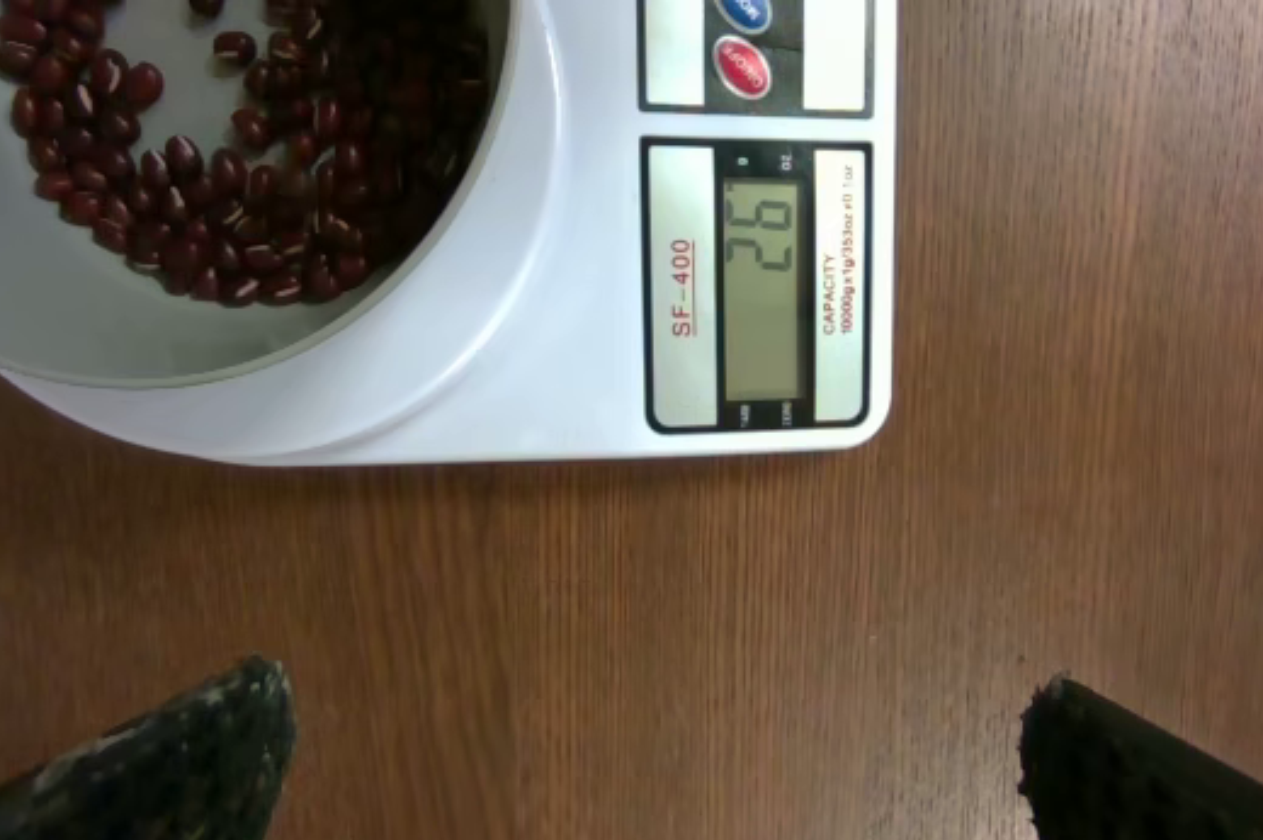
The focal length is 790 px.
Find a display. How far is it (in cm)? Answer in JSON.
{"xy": [763, 367], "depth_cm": 19.2}
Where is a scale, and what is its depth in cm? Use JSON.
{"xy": [635, 307], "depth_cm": 18.5}
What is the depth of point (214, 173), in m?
0.151
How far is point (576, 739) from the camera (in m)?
0.221
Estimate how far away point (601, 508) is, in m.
0.214
